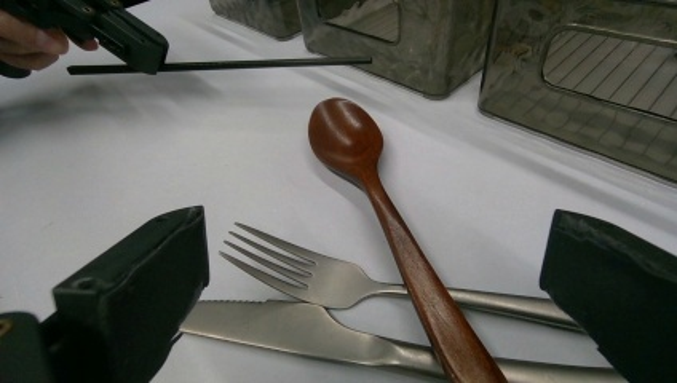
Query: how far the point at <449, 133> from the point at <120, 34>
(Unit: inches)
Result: 8.9
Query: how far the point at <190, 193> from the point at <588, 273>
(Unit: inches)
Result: 7.6
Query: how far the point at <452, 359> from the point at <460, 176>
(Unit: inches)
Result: 3.9
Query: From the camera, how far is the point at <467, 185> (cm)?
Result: 17.8
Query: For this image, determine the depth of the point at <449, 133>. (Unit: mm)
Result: 208
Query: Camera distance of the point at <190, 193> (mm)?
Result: 205
